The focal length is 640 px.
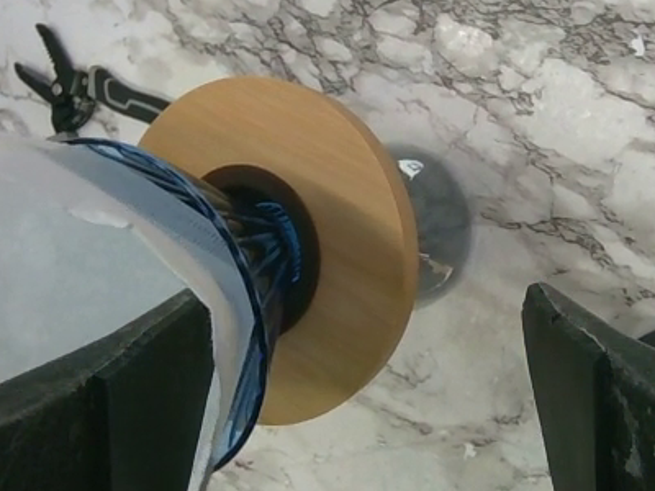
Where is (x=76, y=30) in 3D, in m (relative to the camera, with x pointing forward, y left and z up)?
(0.449, 0.171, 0.148)

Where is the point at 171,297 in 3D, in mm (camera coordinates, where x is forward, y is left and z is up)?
(143, 33, -11)

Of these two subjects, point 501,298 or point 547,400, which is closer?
point 547,400

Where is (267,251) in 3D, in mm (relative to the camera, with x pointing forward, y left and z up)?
(180, 16, -1)

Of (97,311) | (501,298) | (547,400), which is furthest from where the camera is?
(501,298)

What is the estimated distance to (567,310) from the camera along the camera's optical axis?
11.9 cm

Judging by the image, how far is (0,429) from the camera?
0.076 m

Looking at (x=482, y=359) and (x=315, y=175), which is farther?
(x=482, y=359)

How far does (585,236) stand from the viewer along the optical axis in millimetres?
302

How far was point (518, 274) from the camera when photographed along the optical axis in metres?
0.321

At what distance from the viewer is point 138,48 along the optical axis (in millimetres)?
424

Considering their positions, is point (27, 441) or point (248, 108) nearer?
point (27, 441)

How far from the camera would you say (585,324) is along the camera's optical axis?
4.34 inches

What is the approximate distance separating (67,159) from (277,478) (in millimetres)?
308

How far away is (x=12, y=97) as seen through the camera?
19.23 inches

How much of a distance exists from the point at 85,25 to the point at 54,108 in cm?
6.2

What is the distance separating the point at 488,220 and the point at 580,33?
10.2 cm

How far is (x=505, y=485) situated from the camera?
340 millimetres

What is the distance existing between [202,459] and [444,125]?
0.233 m

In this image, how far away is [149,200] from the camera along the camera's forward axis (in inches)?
6.01

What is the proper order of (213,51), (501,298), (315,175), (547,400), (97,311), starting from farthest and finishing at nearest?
(213,51) > (501,298) > (315,175) > (97,311) > (547,400)

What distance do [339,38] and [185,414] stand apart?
268mm

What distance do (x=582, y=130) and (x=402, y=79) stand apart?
0.099 meters
